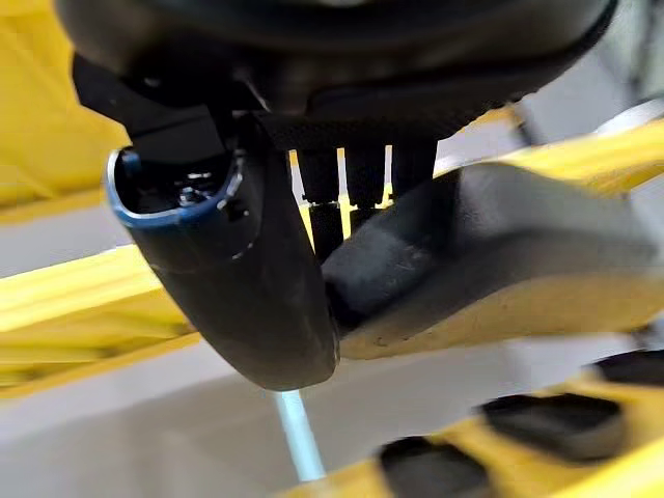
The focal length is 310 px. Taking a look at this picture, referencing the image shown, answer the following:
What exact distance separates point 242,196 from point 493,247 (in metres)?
0.07

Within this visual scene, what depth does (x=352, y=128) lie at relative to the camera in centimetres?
6.9

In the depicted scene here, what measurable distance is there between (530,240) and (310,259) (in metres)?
0.06

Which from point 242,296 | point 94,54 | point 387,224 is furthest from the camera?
point 387,224

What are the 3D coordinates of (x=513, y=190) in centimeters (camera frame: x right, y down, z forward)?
(5.4, -2.0, 9.3)

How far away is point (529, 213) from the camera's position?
0.09 meters

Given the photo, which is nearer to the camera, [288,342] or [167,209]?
[167,209]

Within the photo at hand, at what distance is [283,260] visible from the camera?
7.1 cm

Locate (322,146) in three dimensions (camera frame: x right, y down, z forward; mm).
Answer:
(-2, -28, 78)

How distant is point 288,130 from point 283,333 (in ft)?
0.16

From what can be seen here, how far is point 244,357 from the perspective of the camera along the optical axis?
0.286ft

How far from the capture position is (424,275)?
0.286 ft

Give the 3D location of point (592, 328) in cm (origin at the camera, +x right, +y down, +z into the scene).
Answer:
(13.9, 3.7, 16.6)

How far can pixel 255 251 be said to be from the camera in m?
0.07

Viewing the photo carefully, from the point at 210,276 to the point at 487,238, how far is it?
7.1 cm

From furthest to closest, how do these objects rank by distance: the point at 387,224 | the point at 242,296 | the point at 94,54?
the point at 387,224 > the point at 242,296 > the point at 94,54

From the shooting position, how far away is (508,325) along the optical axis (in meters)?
0.12

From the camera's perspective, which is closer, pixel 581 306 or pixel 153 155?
pixel 153 155

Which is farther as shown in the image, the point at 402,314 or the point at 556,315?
the point at 556,315

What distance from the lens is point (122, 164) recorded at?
0.06 metres

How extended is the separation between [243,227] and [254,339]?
0.03m

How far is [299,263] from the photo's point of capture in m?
0.08

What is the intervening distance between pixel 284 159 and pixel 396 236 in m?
0.04
